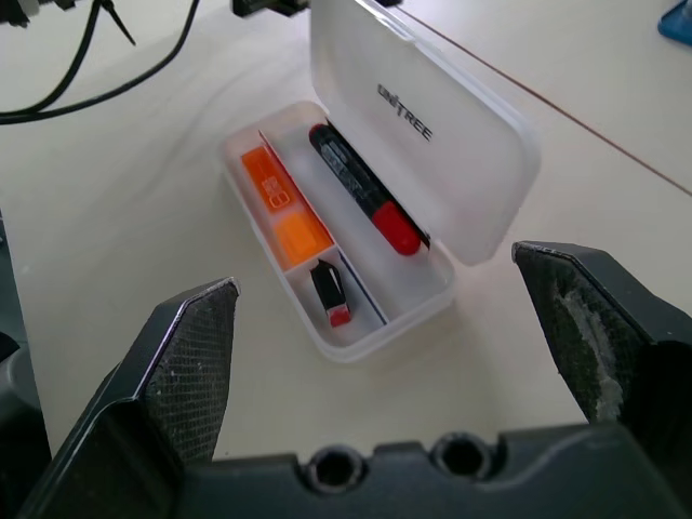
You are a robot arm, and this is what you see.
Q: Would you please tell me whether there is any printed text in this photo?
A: Yes, there is printed text in the photo.
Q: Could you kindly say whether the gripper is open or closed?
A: The gripper is open, with its two fingers spread apart.
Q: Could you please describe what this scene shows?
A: A translucent plastic case lies on a pale tabletop, holding a black-and-red marker, some orange items and a small black-and-red object in separate sections. Two dark gripper fingers reach in from the lower left and right, and black cables are visible near the top left.
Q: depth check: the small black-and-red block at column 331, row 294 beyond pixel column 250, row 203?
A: No
